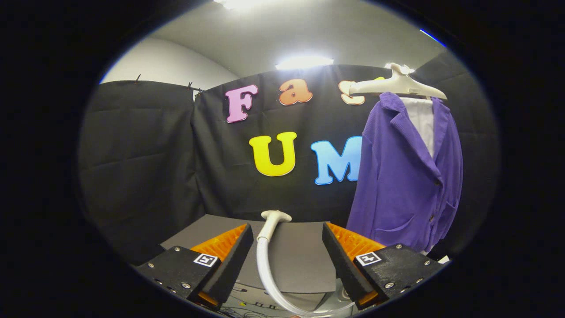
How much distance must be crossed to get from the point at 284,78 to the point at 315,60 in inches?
67.40

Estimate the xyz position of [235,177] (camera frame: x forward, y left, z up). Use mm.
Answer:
(943, 351, -102)

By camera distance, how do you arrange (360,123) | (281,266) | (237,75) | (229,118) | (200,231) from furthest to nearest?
(237,75) → (229,118) → (360,123) → (200,231) → (281,266)

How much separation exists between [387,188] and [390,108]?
212 millimetres

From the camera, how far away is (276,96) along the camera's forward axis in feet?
2.90

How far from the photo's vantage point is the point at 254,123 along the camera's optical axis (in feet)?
3.00

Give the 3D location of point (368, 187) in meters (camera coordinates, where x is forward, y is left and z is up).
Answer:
(0.316, -0.206, -0.064)

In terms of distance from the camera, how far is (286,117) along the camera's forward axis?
2.883 feet

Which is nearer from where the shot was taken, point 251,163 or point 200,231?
point 200,231

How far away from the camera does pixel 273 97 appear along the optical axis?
88.5 cm

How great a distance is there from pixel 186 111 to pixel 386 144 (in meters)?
1.33

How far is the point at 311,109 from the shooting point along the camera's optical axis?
84.8cm

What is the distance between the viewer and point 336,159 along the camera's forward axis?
83.7 cm

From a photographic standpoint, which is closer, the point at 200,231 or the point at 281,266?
the point at 281,266

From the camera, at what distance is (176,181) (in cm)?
79.2

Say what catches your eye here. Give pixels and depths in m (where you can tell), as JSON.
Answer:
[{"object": "white ceiling", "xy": [283, 35]}, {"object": "bright light", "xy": [304, 62], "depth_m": 1.862}, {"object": "grey desk", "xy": [300, 260], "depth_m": 0.268}, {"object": "white garment", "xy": [421, 119]}, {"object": "purple jacket", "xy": [405, 176], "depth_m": 0.253}, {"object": "square marker", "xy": [205, 259]}]

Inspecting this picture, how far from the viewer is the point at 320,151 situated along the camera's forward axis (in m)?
0.85

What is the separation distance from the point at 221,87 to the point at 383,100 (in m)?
1.18
